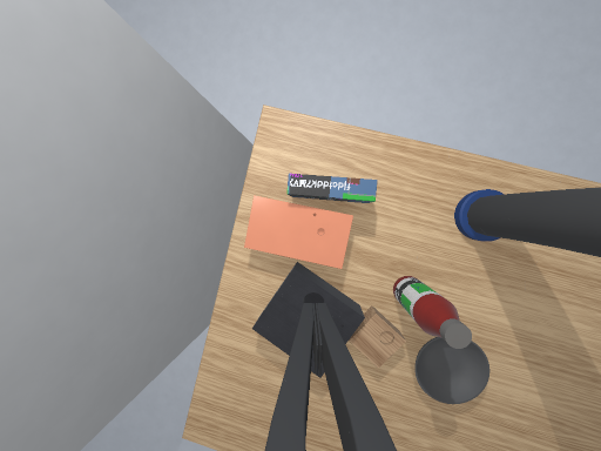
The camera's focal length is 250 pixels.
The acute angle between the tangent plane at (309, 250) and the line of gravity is 90°.
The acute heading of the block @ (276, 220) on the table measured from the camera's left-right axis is 11°.
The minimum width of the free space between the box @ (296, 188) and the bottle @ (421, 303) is 15.1 centimeters.
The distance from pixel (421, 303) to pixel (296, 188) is 24.9 centimeters.
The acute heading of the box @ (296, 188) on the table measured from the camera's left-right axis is 5°.
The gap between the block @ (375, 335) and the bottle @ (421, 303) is 4.0 centimeters.
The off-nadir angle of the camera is 6°.
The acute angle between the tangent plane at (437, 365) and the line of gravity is 90°.
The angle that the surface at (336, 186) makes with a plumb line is 90°.
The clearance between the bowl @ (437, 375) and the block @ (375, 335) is 3.3 centimeters.
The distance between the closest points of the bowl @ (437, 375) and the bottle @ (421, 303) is 5.6 centimeters.
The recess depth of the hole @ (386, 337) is 0.6 centimeters.
